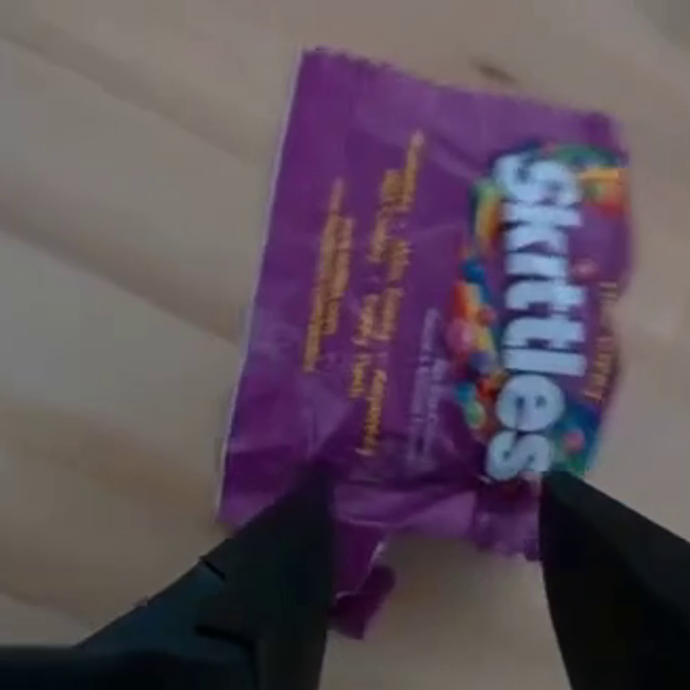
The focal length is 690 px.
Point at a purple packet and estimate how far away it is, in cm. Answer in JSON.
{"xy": [430, 367], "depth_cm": 11.4}
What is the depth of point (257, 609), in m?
0.065
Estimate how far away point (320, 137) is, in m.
0.122
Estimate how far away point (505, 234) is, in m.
0.119
